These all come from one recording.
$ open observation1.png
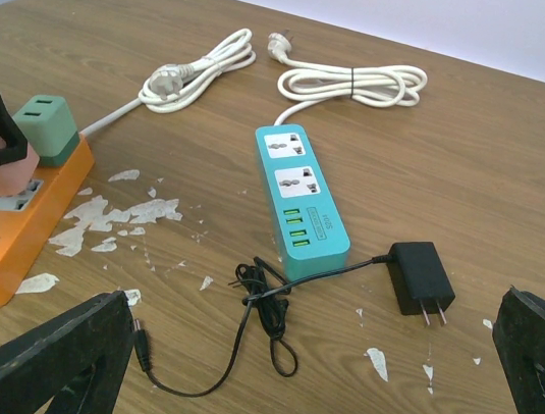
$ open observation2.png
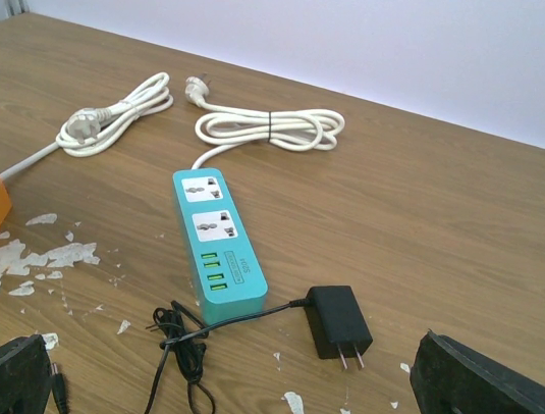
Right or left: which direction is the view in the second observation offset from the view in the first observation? right
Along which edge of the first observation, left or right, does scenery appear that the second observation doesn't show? left
